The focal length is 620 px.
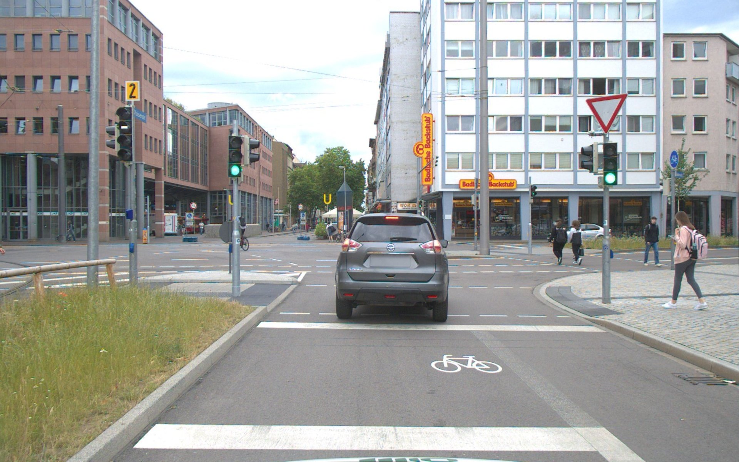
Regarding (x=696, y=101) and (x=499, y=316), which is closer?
(x=499, y=316)

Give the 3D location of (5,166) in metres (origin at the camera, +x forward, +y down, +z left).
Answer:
(50.82, -4.75, 30.25)

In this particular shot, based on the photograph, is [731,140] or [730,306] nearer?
[730,306]

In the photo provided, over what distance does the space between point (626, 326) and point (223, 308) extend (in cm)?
602

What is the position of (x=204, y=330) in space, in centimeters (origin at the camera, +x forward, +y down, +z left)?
(813, 129, 223)

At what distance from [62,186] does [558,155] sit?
3864 cm

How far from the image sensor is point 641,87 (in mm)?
49353

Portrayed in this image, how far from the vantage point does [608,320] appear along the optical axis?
9.87 meters

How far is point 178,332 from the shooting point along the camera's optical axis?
7389 millimetres

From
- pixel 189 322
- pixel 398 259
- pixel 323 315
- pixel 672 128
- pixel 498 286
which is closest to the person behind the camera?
pixel 189 322

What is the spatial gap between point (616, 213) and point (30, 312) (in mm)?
55322

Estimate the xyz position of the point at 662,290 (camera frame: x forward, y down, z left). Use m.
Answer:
(14.25, 1.38, -6.59)

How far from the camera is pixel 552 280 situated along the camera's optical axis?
714 inches

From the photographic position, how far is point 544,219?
179 feet

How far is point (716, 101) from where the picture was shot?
163ft

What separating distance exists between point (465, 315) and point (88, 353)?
6720mm

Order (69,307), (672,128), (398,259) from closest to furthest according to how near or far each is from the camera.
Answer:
(69,307) → (398,259) → (672,128)

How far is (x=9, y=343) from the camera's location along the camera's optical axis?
5.46 m

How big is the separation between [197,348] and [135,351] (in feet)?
3.75

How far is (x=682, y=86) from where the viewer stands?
49.7 metres

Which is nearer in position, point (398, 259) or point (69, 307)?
point (69, 307)

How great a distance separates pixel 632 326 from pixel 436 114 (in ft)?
139

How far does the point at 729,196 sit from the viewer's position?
190 ft
